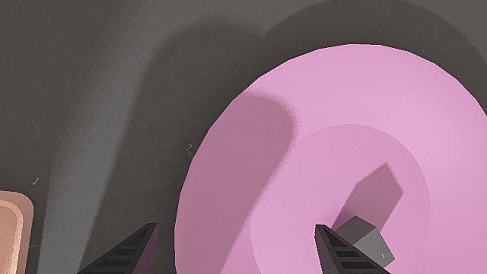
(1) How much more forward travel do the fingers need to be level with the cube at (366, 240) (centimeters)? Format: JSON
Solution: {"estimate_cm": 8.9}
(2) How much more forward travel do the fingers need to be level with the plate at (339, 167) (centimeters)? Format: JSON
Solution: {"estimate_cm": 12.3}
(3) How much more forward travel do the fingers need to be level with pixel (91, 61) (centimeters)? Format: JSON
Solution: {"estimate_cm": 11.0}
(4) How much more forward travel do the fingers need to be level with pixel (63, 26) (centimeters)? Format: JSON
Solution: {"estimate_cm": 11.2}
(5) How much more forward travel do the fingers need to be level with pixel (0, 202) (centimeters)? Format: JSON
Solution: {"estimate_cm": 6.3}
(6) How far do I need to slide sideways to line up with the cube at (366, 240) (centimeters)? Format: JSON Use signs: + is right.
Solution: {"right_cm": 7.9}
